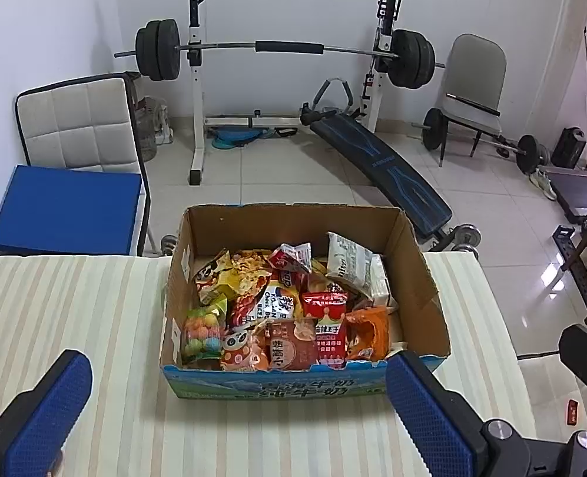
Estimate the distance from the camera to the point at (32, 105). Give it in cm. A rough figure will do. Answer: 84
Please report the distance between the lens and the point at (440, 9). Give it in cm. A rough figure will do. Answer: 171
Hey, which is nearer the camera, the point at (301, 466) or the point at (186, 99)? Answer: point at (301, 466)
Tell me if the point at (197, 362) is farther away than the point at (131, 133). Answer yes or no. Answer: no
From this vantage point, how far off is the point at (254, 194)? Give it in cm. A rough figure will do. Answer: 182
